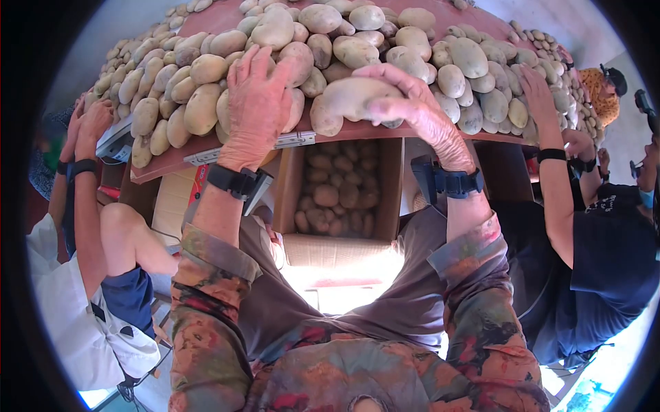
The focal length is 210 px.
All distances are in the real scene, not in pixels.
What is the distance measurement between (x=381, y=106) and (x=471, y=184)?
14.1cm

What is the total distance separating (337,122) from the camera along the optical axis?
29.5 centimetres

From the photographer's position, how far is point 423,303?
323 mm

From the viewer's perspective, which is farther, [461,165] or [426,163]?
[426,163]

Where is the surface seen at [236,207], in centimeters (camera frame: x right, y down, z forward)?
(-12.9, -0.6, 22.0)

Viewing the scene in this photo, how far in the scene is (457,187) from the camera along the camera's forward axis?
236mm

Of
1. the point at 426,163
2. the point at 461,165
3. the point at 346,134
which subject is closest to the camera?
the point at 461,165

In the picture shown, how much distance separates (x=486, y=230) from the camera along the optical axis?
0.23 meters

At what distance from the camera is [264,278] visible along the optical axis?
29.2cm

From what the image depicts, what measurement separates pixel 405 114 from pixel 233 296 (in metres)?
0.29

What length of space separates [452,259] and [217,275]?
11.72 inches

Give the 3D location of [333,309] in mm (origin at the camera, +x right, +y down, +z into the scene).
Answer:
(-47, 309, 627)

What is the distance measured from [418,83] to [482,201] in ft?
0.54

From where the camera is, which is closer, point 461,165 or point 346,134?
point 461,165

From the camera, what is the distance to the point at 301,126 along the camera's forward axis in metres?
0.32

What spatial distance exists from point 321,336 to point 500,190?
74.6 cm

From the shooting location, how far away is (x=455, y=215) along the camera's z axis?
25.6cm

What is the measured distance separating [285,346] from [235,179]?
0.28 metres

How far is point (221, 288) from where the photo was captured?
0.20 metres

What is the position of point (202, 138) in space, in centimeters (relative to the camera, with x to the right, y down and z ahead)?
(-26.1, -13.2, 29.4)

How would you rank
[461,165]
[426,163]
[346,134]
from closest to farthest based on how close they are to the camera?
[461,165] < [426,163] < [346,134]

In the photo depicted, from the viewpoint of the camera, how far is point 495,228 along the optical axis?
232mm
